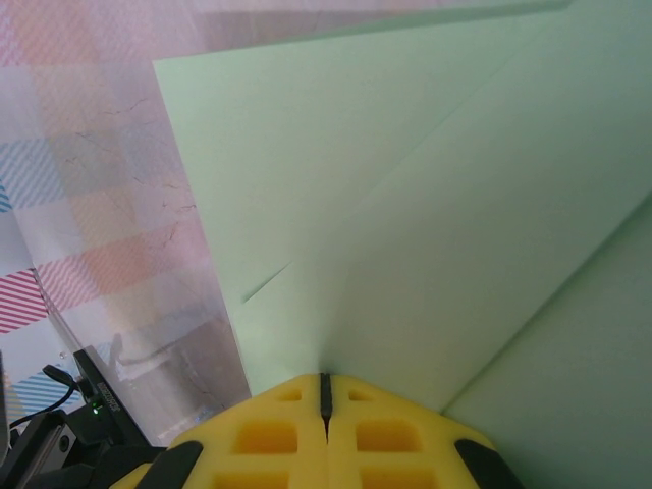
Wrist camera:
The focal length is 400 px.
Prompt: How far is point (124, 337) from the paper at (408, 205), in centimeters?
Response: Estimated: 23.9 centimeters.

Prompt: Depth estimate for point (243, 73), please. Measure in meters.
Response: That's 0.078 meters.

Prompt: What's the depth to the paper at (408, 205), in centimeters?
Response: It's about 6.1 centimeters away.

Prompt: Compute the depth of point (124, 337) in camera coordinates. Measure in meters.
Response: Roughly 0.247 meters from the viewpoint.

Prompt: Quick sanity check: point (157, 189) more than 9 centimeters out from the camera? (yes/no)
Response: Yes.

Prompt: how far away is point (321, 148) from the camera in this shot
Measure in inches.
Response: Around 2.8 inches.

